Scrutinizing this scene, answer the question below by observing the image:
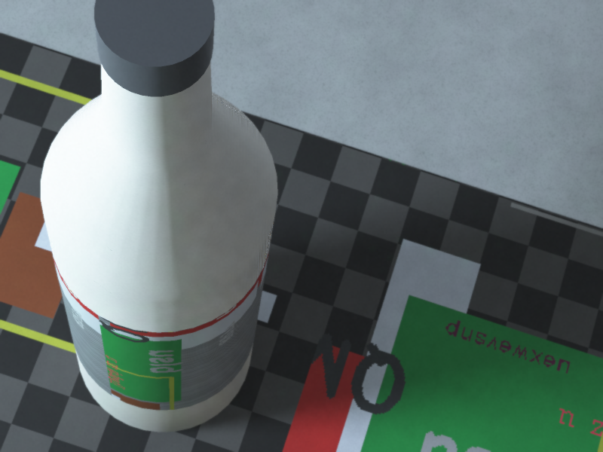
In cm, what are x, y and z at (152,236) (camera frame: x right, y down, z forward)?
(-4.4, 0.3, 44.2)

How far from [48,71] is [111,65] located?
1.081 ft

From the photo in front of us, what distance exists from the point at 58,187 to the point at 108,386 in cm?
15.1

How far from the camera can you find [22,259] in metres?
0.659

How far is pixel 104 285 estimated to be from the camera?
462mm

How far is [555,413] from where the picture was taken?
2.141ft

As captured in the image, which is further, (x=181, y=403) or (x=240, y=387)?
(x=240, y=387)

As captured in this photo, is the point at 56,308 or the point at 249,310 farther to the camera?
the point at 56,308

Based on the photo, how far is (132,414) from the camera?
24.21 inches

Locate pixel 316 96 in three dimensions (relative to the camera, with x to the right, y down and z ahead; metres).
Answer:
(0.014, -0.122, 1.393)

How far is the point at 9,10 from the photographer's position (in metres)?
1.400

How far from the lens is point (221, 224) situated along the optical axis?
0.450m

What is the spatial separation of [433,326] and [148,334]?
0.198 meters

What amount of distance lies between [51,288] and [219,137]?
0.798 feet

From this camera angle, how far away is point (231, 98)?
1.386m

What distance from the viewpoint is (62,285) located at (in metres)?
0.511

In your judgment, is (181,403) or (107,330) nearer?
(107,330)
